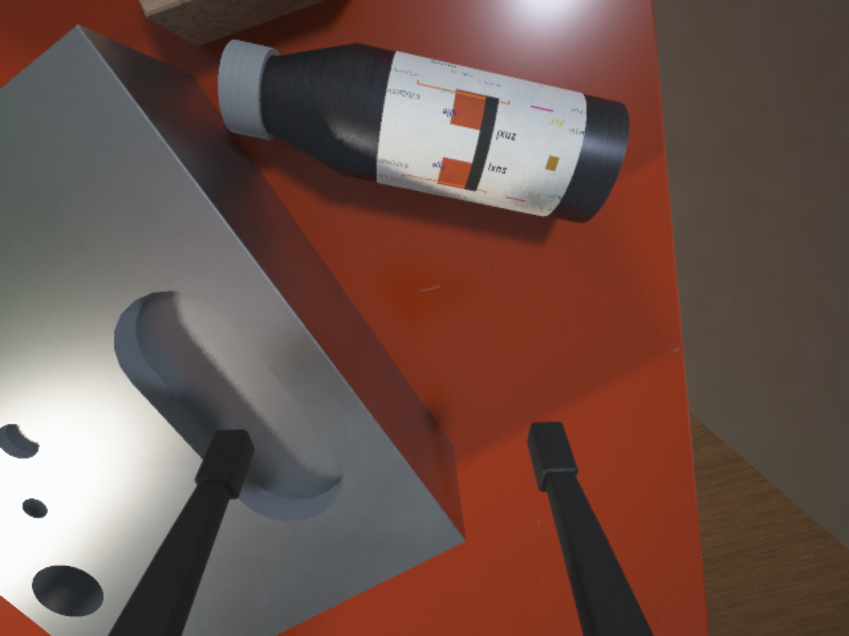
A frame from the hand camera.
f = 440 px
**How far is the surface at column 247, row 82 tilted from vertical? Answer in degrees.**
86°

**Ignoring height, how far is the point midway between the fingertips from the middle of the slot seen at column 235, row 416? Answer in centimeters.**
6 centimeters

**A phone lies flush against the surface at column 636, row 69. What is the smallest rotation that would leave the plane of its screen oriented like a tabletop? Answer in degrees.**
0°

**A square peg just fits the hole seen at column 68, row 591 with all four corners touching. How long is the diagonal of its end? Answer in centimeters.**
3 centimeters

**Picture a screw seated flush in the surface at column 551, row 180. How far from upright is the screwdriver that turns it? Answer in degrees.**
26°

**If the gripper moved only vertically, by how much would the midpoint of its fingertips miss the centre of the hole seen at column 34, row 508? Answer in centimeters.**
14 centimeters

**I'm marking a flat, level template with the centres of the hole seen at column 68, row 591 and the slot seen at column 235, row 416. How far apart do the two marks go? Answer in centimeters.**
11 centimeters

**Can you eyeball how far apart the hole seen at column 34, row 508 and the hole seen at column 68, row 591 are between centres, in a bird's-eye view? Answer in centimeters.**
4 centimeters

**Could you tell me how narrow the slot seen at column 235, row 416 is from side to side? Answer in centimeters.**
4 centimeters

